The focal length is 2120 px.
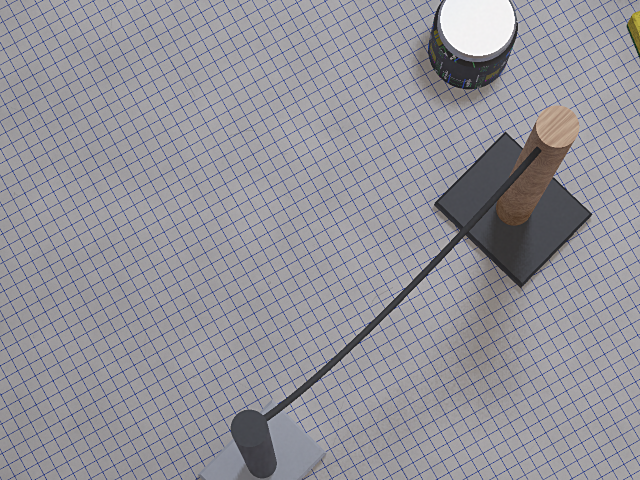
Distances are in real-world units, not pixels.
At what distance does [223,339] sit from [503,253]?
24.4 cm

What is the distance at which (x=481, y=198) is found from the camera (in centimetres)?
177.3

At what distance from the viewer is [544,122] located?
57.50 inches

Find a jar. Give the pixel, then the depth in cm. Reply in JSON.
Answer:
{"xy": [472, 41], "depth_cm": 170.5}

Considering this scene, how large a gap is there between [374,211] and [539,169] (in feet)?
0.902

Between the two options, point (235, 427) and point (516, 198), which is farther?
point (516, 198)

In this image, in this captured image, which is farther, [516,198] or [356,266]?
[356,266]

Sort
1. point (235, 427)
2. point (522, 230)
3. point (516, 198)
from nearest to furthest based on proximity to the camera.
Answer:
point (235, 427) < point (516, 198) < point (522, 230)

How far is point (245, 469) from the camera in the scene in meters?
1.735

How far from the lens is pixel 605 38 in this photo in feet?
5.942

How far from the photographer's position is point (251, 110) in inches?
70.84

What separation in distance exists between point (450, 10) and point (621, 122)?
0.195m

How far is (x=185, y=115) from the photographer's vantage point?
179.8 centimetres

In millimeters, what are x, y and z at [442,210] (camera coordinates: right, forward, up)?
(102, 1774, 25)

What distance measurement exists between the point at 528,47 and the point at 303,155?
0.701 feet

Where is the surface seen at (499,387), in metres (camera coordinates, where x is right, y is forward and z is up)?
(0.149, 1.762, -0.122)

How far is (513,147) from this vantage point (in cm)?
178.0

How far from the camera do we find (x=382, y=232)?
1.783m
